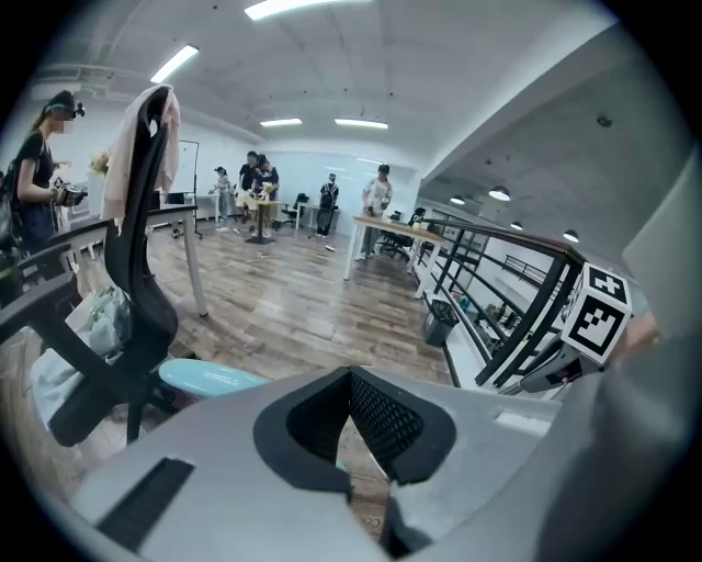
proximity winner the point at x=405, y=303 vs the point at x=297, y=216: point at x=405, y=303
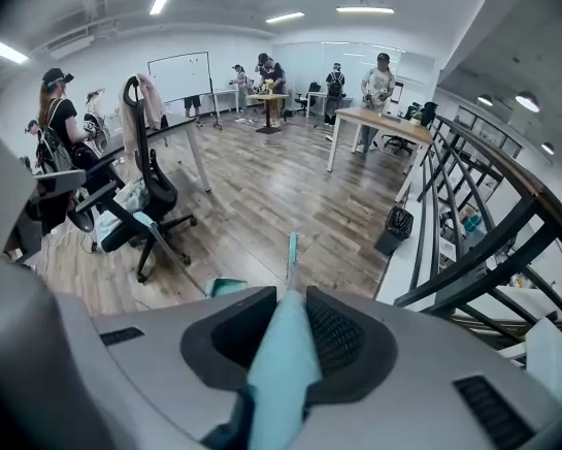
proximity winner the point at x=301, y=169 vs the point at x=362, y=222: point at x=362, y=222
